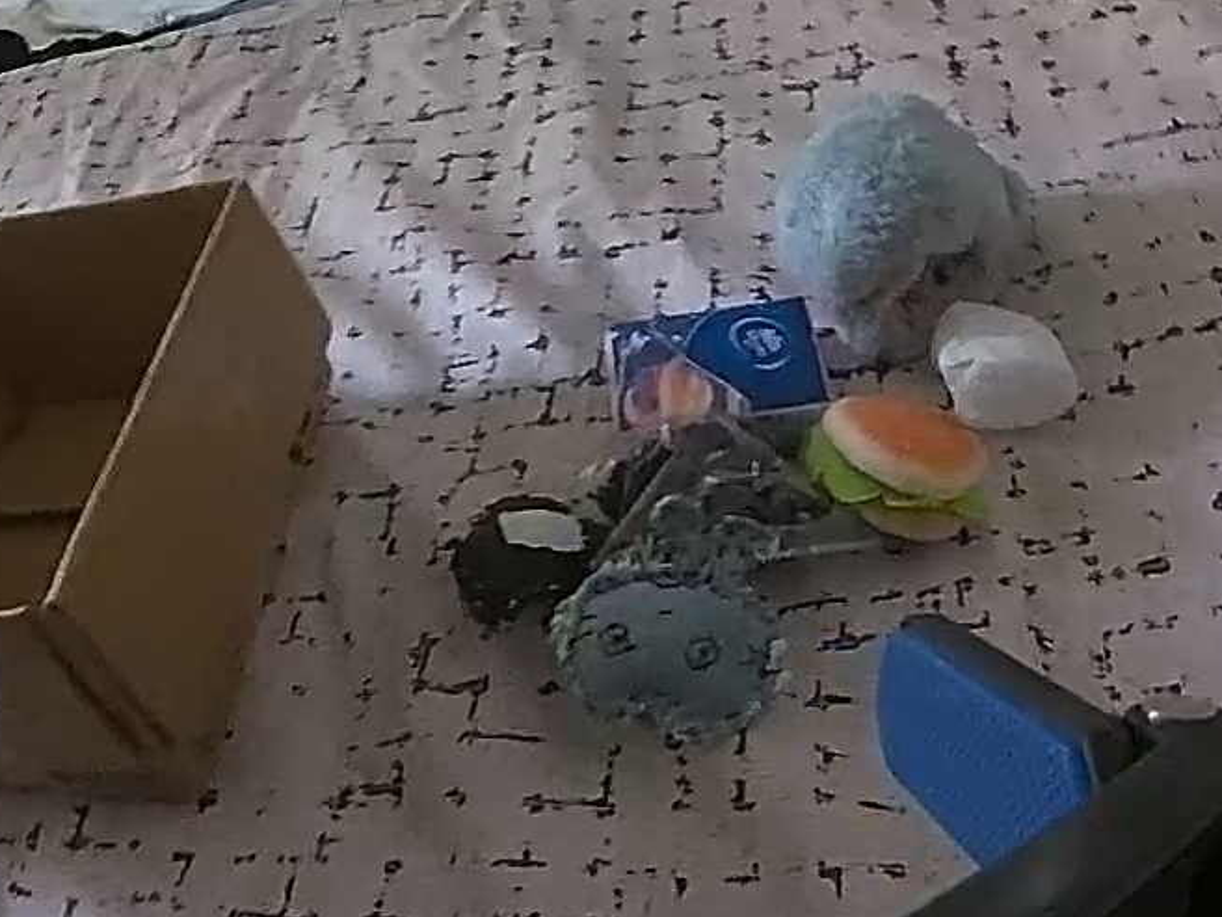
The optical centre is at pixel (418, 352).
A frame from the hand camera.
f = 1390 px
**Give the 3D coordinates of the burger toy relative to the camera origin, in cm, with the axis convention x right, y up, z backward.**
(14.0, -5.1, -39.4)

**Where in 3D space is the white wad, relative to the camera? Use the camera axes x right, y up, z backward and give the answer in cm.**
(18.8, -2.3, -42.8)

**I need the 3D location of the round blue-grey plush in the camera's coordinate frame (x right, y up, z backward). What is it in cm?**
(6.7, -9.7, -37.7)

